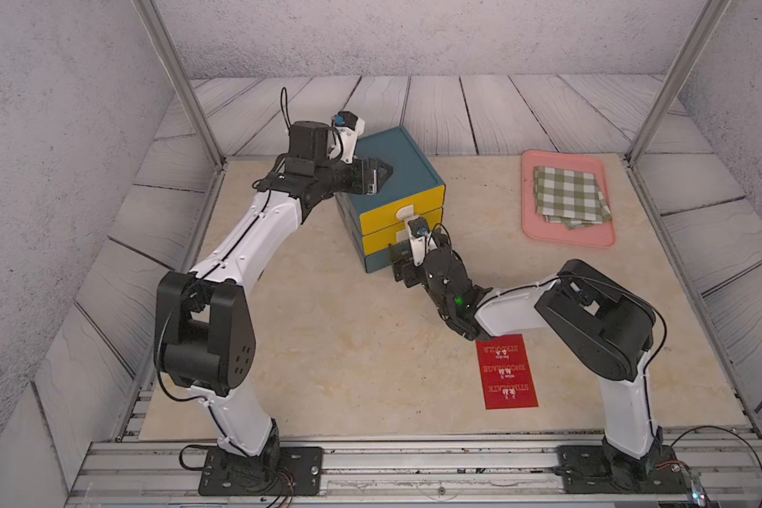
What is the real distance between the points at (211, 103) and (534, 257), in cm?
89.5
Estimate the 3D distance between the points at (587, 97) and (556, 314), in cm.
77.2
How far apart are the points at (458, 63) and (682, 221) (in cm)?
66.2
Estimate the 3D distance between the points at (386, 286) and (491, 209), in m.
0.350
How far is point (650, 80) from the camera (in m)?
1.087
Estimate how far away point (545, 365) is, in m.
0.866
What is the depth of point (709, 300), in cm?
98.0
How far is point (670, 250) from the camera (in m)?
1.091
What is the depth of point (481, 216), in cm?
111.0
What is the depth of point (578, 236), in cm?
105.6
